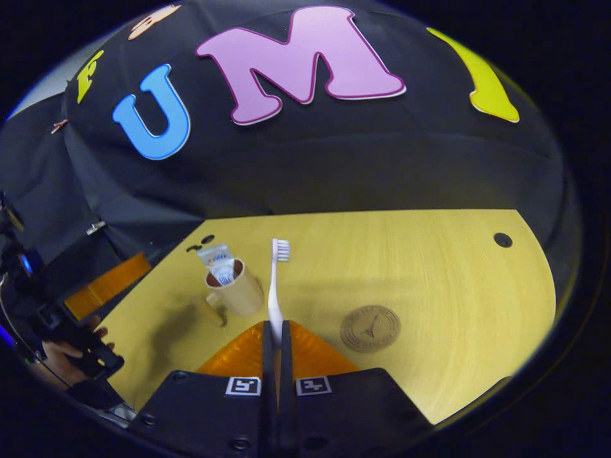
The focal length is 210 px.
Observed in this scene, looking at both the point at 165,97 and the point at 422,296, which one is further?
the point at 165,97

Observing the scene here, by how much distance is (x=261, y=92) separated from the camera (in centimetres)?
32.9

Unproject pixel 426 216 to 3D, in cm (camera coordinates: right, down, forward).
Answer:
(30.3, -3.6, 44.0)

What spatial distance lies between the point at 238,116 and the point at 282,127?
110mm

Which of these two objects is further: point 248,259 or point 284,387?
point 248,259

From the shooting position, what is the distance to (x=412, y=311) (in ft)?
0.852

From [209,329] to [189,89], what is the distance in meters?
0.613

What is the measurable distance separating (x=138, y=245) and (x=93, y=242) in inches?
10.79

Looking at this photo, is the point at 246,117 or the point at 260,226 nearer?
the point at 246,117

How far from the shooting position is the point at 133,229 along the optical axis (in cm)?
69.1

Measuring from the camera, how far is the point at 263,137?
0.420 m

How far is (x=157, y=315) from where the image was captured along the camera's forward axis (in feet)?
1.124

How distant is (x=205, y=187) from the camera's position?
0.570 metres

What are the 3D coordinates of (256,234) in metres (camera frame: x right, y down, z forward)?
(-0.135, 0.017, 0.557)

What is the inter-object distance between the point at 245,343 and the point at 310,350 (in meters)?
0.038

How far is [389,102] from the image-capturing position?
0.291 meters

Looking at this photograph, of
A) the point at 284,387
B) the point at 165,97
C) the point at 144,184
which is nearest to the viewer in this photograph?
the point at 284,387

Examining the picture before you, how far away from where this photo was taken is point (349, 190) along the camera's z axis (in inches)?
19.10

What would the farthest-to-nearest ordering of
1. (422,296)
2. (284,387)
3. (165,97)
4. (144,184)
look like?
1. (144,184)
2. (165,97)
3. (422,296)
4. (284,387)

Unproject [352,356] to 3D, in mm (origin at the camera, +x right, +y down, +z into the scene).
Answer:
(75, 194, 224)

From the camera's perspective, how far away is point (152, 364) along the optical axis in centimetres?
22.2

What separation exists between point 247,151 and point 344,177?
0.245 metres

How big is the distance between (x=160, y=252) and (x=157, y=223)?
8.20 inches
